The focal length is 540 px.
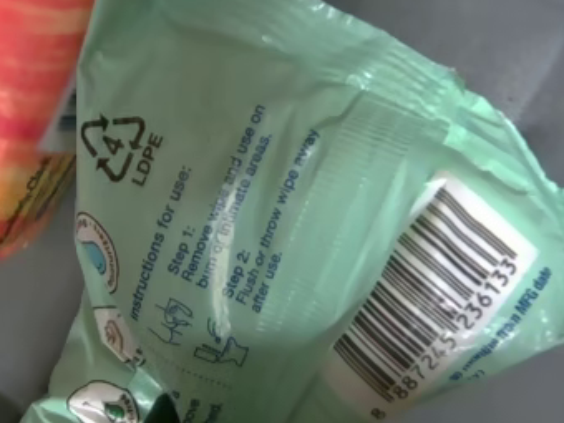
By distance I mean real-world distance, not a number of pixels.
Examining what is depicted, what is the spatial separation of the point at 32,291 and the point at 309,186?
73 mm

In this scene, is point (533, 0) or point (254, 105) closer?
point (254, 105)

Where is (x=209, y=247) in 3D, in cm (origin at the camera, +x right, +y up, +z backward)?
(-0.9, -0.5, -6.8)

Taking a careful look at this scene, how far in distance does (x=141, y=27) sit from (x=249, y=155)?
24mm

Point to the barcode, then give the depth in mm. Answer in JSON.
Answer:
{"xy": [433, 306], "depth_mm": 69}

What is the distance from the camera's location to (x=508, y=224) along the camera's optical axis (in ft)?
0.23

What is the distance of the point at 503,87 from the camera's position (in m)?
0.10

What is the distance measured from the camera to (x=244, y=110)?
0.227 feet

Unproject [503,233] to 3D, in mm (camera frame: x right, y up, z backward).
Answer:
(27, -3, -69)

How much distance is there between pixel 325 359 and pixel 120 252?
0.03 m

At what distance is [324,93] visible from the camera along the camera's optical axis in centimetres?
7.0

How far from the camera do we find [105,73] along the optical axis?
0.238ft

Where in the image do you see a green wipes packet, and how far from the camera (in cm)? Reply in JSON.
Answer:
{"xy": [252, 216], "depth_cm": 6.8}

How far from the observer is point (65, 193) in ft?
0.33

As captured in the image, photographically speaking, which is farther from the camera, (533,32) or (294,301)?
(533,32)

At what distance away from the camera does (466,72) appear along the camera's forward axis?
9.4 centimetres

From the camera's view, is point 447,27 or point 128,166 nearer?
point 128,166

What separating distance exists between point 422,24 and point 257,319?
0.189ft

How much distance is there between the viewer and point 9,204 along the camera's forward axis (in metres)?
0.08
